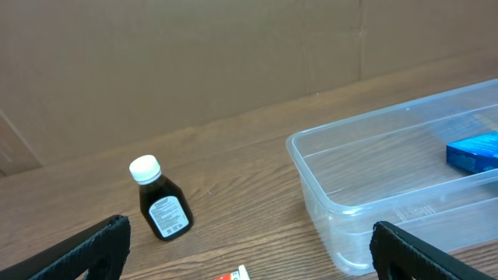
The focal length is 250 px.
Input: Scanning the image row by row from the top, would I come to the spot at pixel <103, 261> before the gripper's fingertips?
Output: no
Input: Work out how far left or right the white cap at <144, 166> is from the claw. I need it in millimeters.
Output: 116mm left
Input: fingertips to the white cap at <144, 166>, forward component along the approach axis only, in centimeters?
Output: ~16.4cm
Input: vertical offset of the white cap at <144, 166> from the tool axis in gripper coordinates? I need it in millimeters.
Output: 75mm down
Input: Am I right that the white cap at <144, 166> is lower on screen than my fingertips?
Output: no
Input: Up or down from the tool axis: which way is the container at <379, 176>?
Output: down
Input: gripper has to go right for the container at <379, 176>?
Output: yes
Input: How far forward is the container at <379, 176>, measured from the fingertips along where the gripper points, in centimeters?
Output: ~21.1cm
